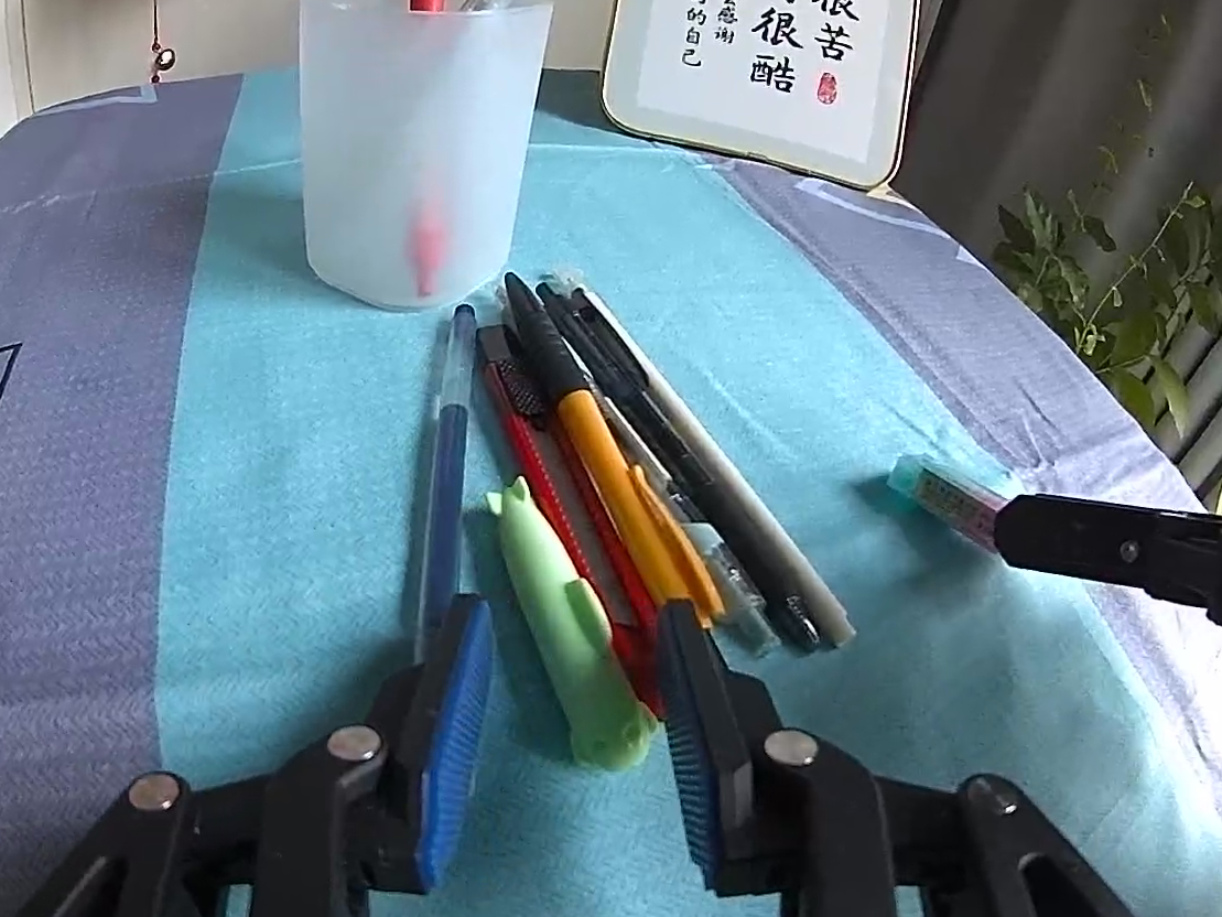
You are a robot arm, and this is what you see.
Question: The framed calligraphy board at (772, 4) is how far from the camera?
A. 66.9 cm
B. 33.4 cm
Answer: B

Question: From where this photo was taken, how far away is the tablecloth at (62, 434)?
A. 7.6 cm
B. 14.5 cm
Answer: B

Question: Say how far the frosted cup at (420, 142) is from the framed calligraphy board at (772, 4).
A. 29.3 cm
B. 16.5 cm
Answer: A

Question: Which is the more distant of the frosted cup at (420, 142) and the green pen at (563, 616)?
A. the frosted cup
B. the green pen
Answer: A

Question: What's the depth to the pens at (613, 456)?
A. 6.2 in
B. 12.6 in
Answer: A

